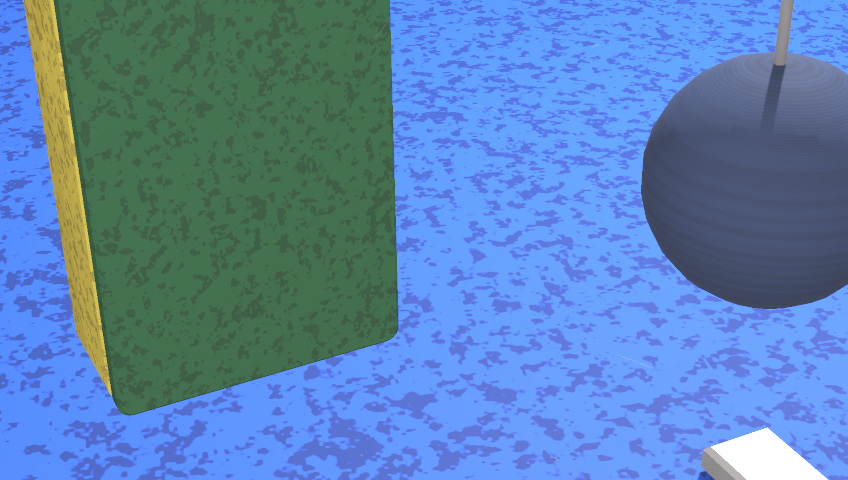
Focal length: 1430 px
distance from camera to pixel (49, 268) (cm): 68
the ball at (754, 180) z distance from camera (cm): 34
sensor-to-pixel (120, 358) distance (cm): 31
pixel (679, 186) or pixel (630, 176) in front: pixel (679, 186)
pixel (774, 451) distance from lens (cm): 53
